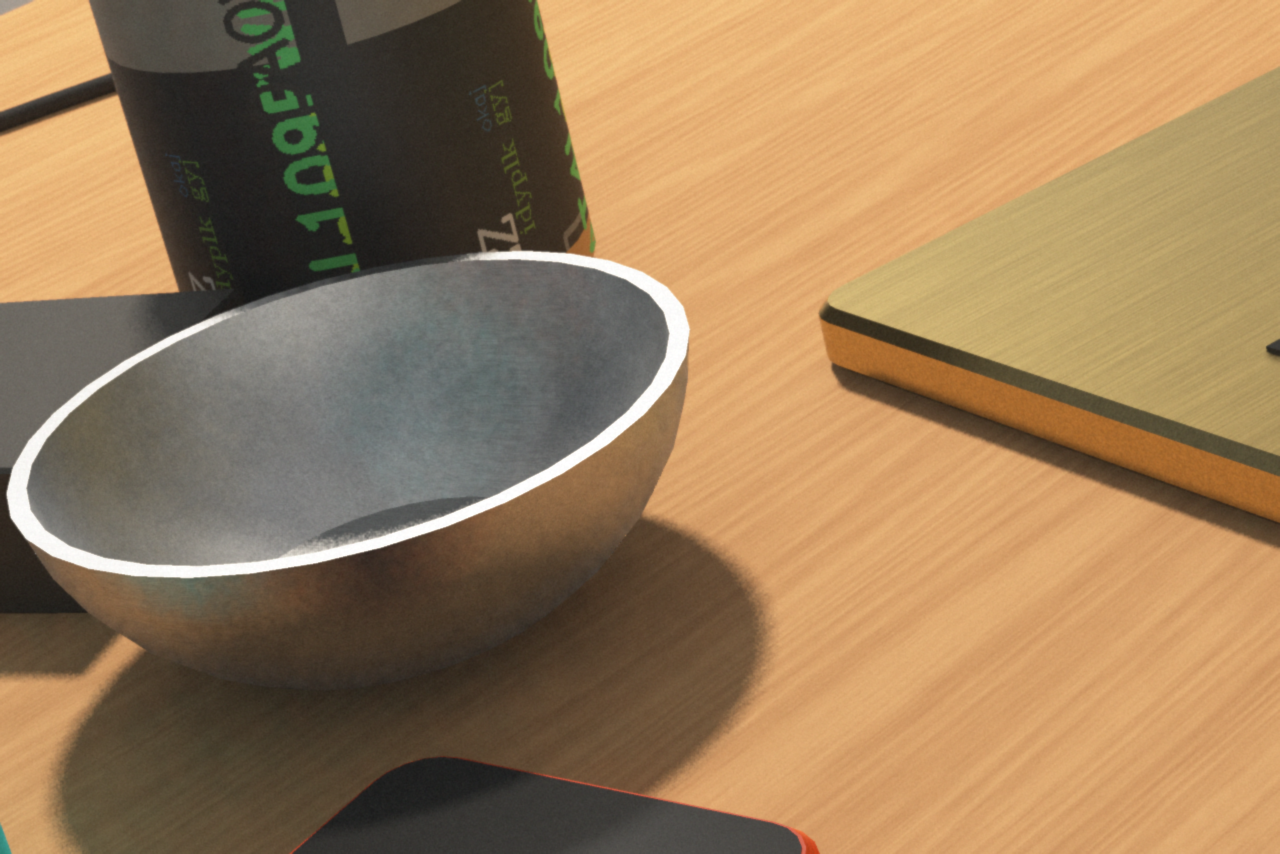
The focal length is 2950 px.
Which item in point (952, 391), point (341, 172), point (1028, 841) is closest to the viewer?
point (1028, 841)

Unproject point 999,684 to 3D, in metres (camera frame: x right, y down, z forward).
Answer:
(0.050, 0.036, 0.407)

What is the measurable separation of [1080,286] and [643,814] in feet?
0.493

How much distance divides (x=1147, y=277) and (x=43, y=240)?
11.13 inches

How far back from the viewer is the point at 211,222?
535 mm

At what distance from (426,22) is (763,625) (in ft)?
0.466

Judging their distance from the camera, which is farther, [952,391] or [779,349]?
[779,349]

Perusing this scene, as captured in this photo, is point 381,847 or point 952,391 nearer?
point 381,847

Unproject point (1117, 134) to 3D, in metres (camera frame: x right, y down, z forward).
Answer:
(0.094, -0.058, 0.581)

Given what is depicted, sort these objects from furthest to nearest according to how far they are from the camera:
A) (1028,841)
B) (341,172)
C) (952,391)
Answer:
(341,172)
(952,391)
(1028,841)

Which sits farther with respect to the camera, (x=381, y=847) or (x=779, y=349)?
(x=779, y=349)

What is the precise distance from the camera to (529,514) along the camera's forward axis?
41.1 centimetres

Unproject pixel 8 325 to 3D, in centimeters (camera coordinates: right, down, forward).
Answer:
(-11.6, -1.9, 54.0)

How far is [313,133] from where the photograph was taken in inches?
20.47

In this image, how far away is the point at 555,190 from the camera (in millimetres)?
550

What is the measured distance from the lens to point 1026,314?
0.485 meters

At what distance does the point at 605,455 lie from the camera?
0.417 meters

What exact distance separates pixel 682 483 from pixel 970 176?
0.125 meters

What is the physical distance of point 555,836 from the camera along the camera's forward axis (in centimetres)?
38.1

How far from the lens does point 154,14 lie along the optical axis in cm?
51.8

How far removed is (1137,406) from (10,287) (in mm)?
290

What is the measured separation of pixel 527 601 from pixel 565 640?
0.022 m

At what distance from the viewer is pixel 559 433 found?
19.02 inches
